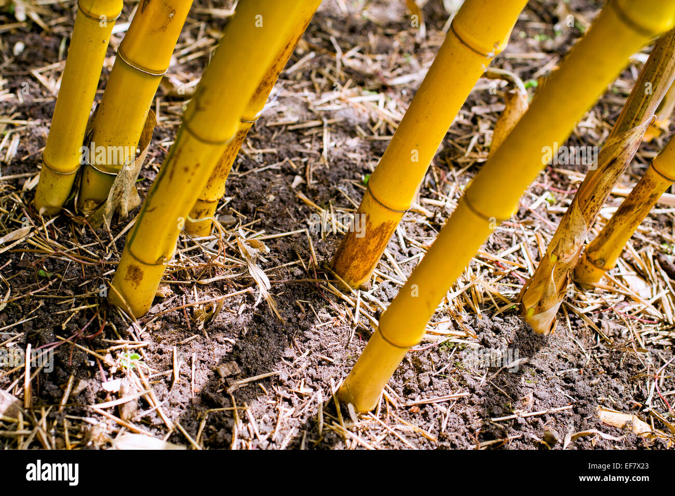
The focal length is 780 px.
From where this photo was taken, how far away is the spot at column 584, row 348, in cm?
73 cm

Tell me the distance between the dried leaf sheath at pixel column 575, row 233 and the bamboo node at pixel column 138, row 65. [cm]
39 cm

camera to the bamboo node at pixel column 138, row 65 distance pls
[cm]
62 cm

Which is closer: the spot at column 642, row 336, the spot at column 143, row 287?
the spot at column 143, row 287

From the camera, how far is the dried leaf sheath at pixel column 575, row 233, in cm?
68 cm

In this picture, how far from the camera is the spot at column 176, row 0, in cm?
60 cm

Measure the spot at column 176, row 0 to the spot at column 143, row 287, straight line. [cm]
23 cm

